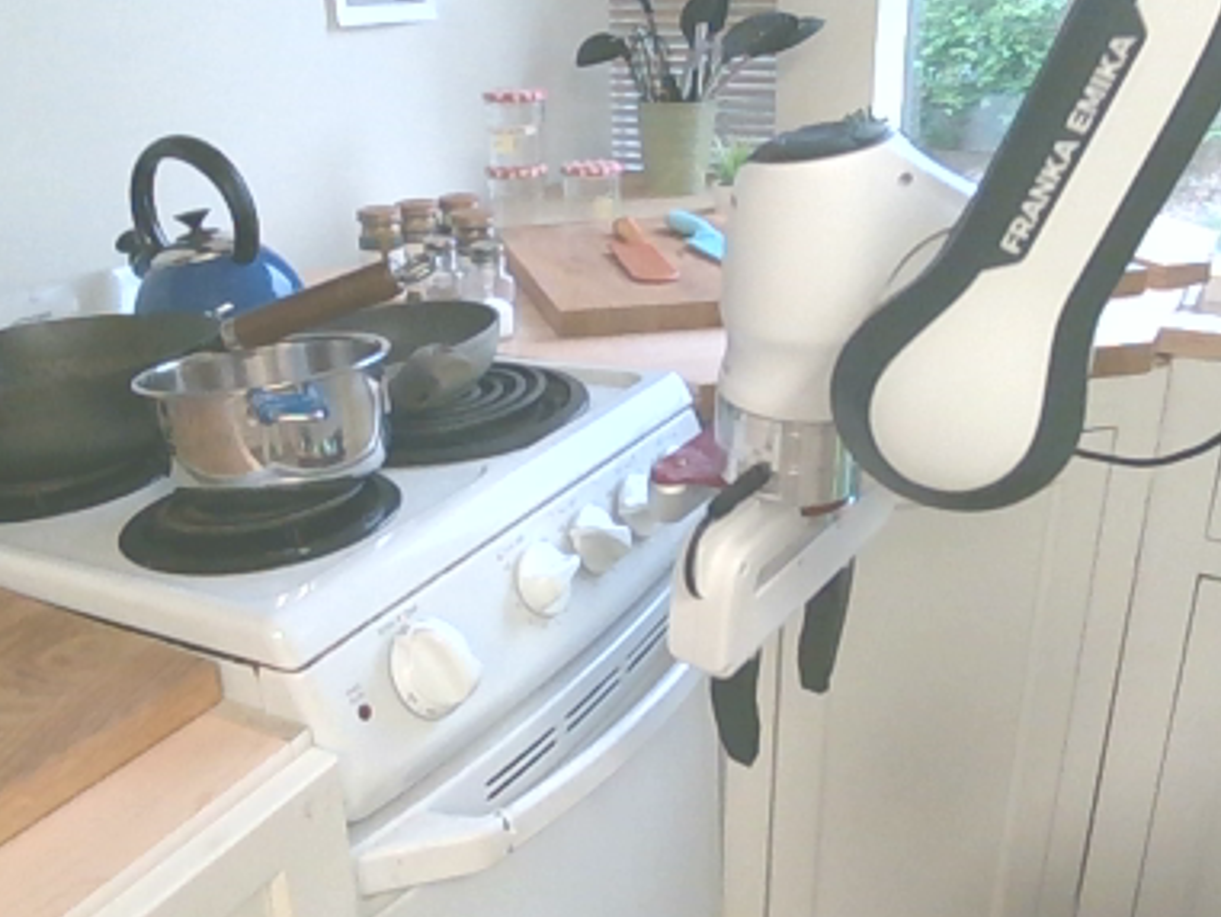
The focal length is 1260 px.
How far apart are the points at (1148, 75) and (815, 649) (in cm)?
41.7
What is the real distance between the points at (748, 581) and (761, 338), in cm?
12.0
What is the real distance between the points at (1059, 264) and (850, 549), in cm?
28.7
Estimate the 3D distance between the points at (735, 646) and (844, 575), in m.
0.145
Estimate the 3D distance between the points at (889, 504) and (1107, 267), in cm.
30.8
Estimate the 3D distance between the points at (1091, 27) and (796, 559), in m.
0.308
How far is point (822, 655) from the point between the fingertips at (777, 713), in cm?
4.6
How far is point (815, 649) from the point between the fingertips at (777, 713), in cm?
4.7
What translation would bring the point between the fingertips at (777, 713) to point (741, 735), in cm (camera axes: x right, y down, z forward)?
-2.9, 0.5, -4.7
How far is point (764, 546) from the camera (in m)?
0.629
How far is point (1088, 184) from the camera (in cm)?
45.2
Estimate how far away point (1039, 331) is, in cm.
47.4
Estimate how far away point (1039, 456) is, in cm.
49.2
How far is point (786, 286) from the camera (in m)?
0.587
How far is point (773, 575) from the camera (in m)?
0.651
